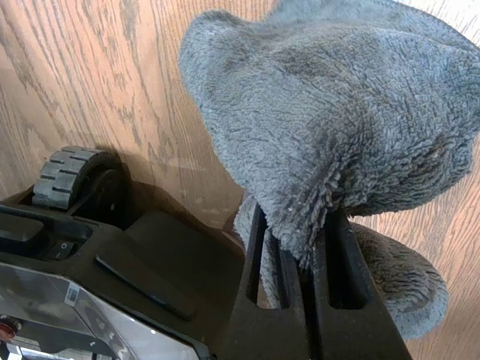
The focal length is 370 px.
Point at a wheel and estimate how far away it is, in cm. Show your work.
Position in the image: (75, 163)
Opposite edges: (55, 152), (83, 191)
Apparent size = √((83 − 55)² + (191 − 152)²) = 48 px
Actual size ≈ 6.4 cm
Distance from the camera = focal length × actual size ÷ apparent size = 370 × 6.4 ÷ 48 = 49.3 cm
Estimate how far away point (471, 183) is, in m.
0.430
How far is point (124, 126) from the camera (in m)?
0.513
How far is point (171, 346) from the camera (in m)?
0.364
